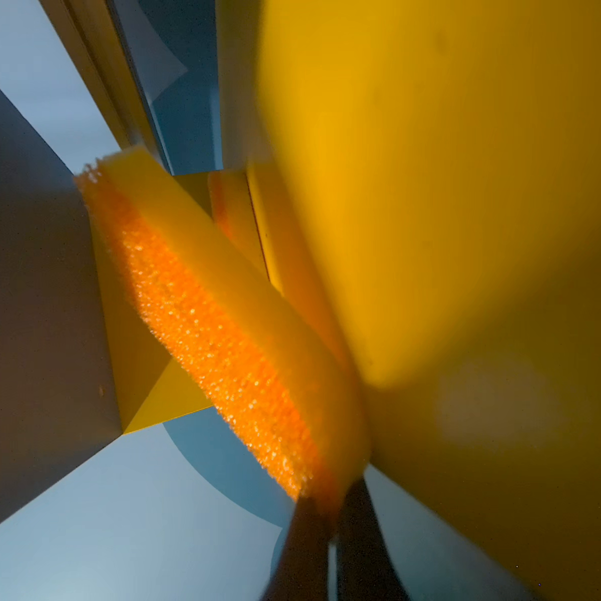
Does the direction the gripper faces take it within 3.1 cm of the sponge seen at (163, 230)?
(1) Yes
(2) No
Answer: (2) No
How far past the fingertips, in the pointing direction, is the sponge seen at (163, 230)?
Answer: 0.028 m
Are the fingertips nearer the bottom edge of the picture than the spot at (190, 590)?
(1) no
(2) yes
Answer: (1) no
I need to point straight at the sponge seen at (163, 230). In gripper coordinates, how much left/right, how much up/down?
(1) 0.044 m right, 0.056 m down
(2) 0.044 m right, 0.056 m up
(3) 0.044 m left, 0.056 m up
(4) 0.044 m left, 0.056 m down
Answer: (3) 0.044 m left, 0.056 m up
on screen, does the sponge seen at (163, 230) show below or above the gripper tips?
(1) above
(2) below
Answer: (1) above
